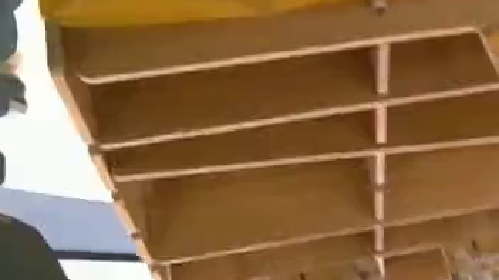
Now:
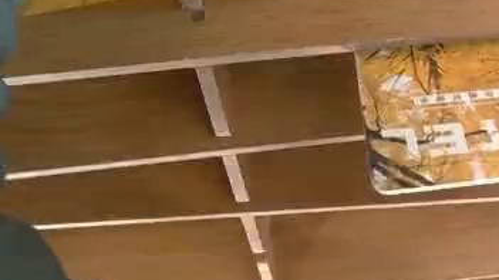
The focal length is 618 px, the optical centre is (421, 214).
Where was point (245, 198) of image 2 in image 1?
[383, 139]
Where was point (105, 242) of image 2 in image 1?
[248, 188]
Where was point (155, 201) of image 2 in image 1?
[319, 144]
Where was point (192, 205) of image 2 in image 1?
[345, 145]
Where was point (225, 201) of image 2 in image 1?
[368, 141]
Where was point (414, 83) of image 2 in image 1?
out of view
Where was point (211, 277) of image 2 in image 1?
[332, 209]
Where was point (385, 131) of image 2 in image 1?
out of view
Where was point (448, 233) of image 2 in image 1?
out of view
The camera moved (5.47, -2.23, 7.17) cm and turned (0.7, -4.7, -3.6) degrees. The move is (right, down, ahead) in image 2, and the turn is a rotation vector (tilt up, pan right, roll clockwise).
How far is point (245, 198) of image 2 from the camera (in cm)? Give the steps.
In image 1: (383, 139)
Lens distortion: small
Without the rotation = (383, 139) rotated by (-0.7, 4.7, 3.6) degrees = (438, 146)
Parallax in x = 438 - 245 = 193 px
Pixels from centre = 438 - 421 = 17 px
Depth = (focal length * move right - pixels from centre * move ahead) / parallax = (618 * 5.47 - 17 * 7.17) / 193 = (3380.46 - 121.89) / 193 = 3258.57 / 193 = 16.9 cm
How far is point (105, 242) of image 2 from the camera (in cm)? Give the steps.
In image 1: (248, 188)
Lens distortion: small
Without the rotation = (248, 188) rotated by (-0.7, 4.7, 3.6) degrees = (303, 187)
Parallax in x = 303 - 105 = 198 px
Pixels from centre = 303 - 421 = -118 px
Depth = (focal length * move right - pixels from centre * move ahead) / parallax = (618 * 5.47 - (-118) * 7.17) / 198 = (3380.46 - (-846.06)) / 198 = 4226.52 / 198 = 21.3 cm
